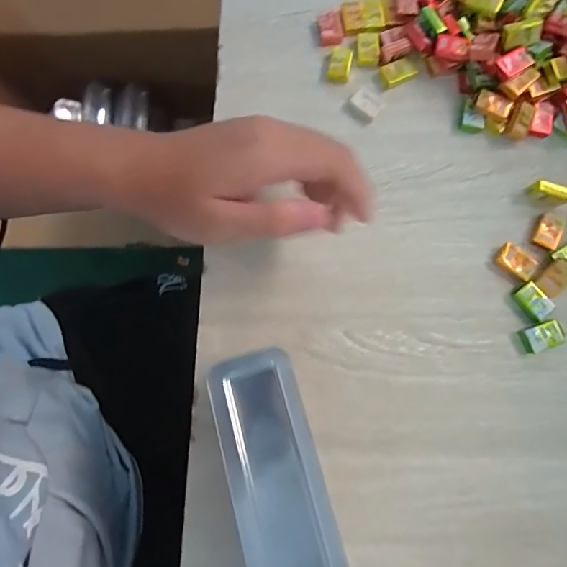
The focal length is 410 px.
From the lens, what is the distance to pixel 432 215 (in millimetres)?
307

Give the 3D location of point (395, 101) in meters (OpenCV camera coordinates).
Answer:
(0.091, -0.147, 0.314)

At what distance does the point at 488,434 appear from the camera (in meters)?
0.287

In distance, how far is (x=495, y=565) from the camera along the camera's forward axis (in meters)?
0.278

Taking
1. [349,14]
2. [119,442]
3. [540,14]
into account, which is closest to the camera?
[540,14]

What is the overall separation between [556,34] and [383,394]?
296 millimetres

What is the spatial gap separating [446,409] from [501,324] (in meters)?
0.072

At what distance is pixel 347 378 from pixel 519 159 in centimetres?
21.6

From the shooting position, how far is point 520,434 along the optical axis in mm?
287

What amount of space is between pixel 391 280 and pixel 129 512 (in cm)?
34.6

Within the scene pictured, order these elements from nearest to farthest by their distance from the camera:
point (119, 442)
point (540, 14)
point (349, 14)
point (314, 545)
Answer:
1. point (314, 545)
2. point (540, 14)
3. point (349, 14)
4. point (119, 442)

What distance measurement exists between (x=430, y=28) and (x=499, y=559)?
1.246ft

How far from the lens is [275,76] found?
0.329 metres

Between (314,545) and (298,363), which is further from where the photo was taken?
(298,363)

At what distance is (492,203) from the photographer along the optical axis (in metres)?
0.305

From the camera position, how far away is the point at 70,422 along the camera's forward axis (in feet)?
1.354

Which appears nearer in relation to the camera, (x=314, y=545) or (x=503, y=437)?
(x=314, y=545)

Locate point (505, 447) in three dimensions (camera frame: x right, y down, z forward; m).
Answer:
(0.150, 0.108, 0.286)

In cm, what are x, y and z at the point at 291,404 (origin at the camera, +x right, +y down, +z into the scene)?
(0.5, 6.5, 24.1)

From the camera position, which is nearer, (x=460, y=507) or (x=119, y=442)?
(x=460, y=507)

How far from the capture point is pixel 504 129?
0.994ft

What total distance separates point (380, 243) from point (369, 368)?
0.090m

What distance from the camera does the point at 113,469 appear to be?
43.3 centimetres
